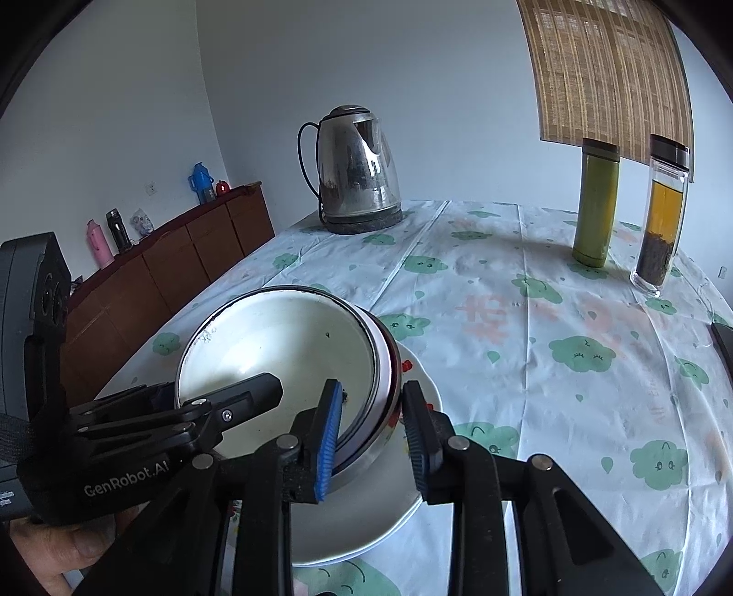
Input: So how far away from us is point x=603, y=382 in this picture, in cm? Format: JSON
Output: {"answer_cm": 17.3}
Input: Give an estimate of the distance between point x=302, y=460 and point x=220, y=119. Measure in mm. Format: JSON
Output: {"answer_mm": 2858}
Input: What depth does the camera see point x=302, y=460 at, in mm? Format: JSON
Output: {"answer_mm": 74}
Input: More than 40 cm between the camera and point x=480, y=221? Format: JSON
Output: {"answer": true}
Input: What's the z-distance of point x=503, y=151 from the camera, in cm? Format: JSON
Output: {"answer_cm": 127.7}
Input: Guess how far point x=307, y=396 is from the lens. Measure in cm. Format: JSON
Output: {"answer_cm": 16.4}
